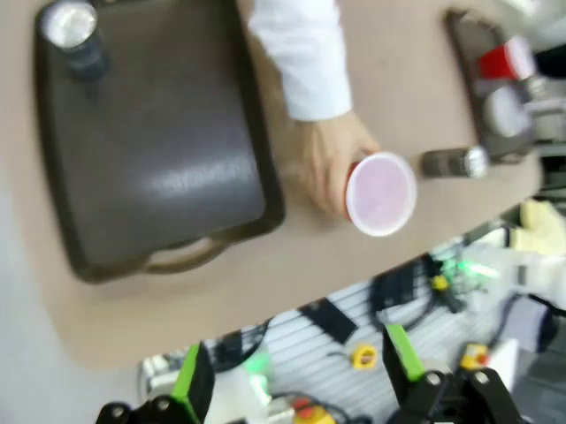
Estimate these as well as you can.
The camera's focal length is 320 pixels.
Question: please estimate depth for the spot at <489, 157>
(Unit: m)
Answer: 0.627 m

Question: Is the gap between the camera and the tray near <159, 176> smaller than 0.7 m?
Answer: Yep

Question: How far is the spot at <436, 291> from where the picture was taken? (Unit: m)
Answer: 0.779 m

